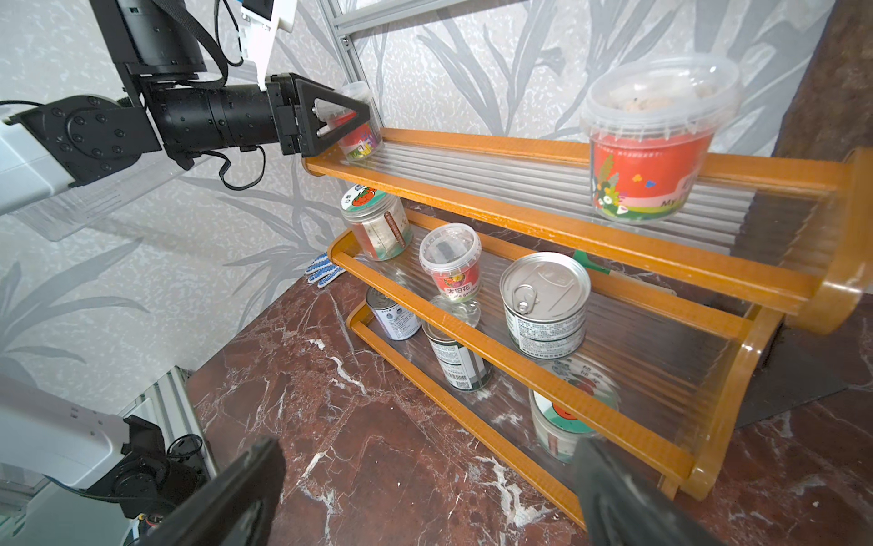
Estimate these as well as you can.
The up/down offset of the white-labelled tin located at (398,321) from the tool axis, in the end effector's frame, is 20 cm down.
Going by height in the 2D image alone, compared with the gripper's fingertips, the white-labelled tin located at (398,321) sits higher.
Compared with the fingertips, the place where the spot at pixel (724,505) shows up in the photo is lower.
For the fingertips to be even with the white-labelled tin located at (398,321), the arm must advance 36 cm.
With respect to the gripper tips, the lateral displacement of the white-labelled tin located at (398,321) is 5 cm to the left.
